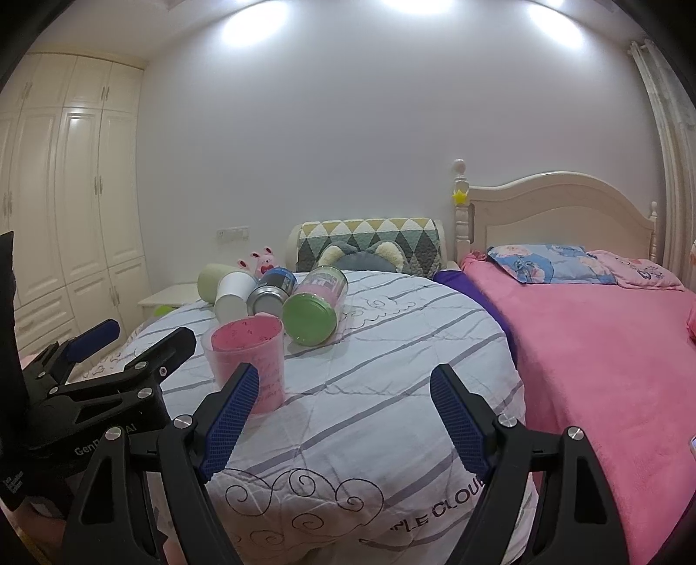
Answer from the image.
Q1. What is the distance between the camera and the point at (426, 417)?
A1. Depth: 17.7 cm.

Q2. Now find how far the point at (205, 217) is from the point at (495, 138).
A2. I get 175.2 cm.

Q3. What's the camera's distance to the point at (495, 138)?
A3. Roughly 103.9 cm from the viewpoint.

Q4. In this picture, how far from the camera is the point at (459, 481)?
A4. Around 13.7 cm.

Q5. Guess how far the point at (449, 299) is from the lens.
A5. The camera is 39.9 cm from the point at (449, 299).

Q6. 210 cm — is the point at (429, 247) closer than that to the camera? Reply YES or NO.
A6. YES.

